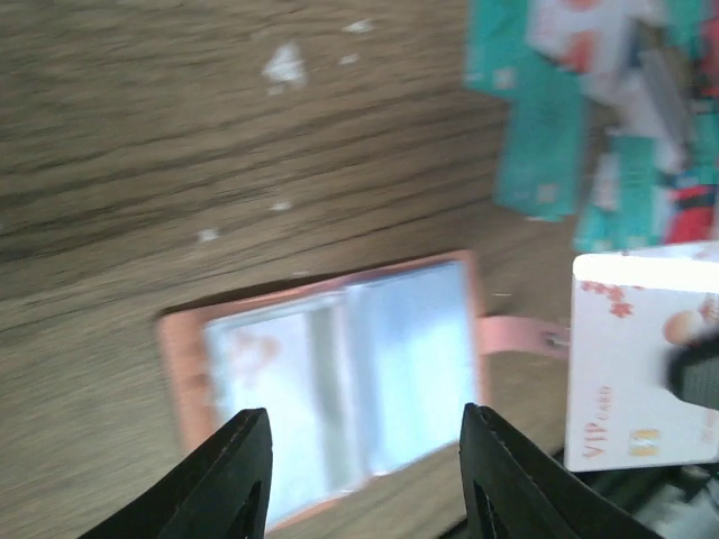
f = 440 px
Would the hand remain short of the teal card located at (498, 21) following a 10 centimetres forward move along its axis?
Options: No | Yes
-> Yes
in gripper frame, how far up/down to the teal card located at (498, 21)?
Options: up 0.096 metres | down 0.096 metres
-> up 0.096 metres
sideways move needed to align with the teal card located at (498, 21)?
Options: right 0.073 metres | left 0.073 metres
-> right 0.073 metres
